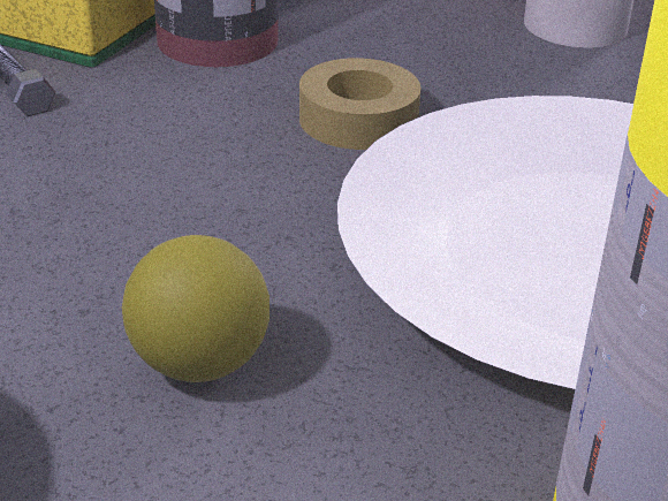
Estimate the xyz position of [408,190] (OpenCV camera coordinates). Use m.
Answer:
(0.032, -0.026, 0.485)

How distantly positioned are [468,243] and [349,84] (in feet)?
0.443

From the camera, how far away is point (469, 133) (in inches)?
20.55

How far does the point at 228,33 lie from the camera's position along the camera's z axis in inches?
23.30

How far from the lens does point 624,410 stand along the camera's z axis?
0.843 ft

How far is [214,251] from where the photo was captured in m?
0.378

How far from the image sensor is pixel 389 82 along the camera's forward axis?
554 mm

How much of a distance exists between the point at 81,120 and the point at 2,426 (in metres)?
0.211

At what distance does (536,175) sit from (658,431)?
0.273 metres

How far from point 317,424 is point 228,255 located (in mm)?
65

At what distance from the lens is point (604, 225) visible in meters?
0.481

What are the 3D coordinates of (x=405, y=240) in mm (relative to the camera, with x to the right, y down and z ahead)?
(29, -4, 456)

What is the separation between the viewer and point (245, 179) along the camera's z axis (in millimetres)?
511

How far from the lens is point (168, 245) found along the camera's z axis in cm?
38.2

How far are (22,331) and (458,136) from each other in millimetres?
216

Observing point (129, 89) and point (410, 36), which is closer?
point (129, 89)

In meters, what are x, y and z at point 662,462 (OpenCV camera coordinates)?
(0.074, 0.048, 0.253)

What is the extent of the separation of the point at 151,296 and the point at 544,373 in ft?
0.438

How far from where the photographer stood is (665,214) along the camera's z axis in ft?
0.747
